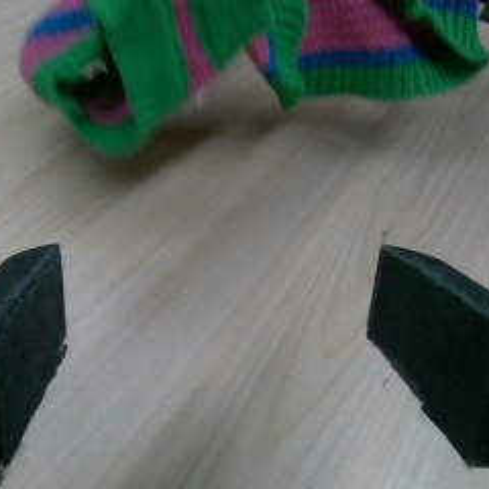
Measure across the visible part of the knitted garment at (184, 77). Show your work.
Real size ~ 20.7 cm
Endpoints: (25, 77), (469, 77)
Size in the image = 469 - 25 = 444 px
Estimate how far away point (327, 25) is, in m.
0.21
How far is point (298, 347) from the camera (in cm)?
16.8
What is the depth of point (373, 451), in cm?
14.7
